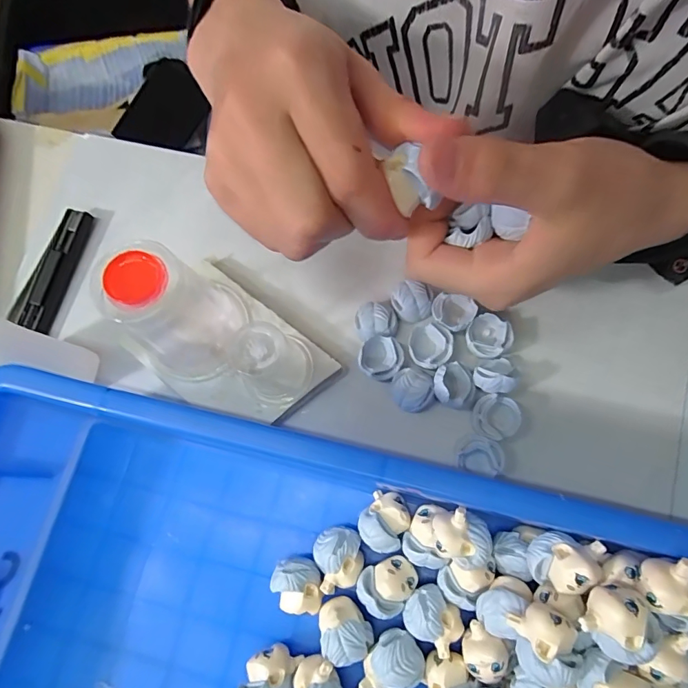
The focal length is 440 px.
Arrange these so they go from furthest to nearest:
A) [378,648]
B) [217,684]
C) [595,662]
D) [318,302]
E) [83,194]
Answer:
[83,194]
[318,302]
[217,684]
[378,648]
[595,662]

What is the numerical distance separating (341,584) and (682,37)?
27.0cm

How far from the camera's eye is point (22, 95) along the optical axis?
614 mm

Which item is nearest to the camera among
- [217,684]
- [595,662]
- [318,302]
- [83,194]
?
[595,662]

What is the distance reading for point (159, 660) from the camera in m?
0.21

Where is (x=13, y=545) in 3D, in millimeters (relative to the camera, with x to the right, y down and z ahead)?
(-164, 103, 221)

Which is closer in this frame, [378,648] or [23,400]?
[378,648]

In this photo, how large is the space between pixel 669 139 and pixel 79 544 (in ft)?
1.11

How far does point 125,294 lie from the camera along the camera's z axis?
0.20 meters

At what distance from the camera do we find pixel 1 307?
0.29m

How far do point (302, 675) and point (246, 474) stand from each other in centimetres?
10.0

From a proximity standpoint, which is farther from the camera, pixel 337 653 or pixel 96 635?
pixel 96 635

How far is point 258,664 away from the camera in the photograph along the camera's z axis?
7.27 inches

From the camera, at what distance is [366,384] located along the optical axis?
9.67 inches

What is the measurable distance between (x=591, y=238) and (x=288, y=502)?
7.27 inches

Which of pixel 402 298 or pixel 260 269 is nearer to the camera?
pixel 402 298

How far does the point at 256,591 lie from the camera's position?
8.26 inches

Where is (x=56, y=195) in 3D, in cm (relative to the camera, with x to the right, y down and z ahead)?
(-18.7, -9.3, 32.2)

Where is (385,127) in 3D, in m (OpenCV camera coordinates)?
(0.016, -0.075, 0.167)

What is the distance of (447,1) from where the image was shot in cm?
20.9

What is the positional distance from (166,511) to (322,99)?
8.03 inches

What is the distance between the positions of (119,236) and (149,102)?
1.193 feet

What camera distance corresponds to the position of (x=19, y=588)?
8.87 inches
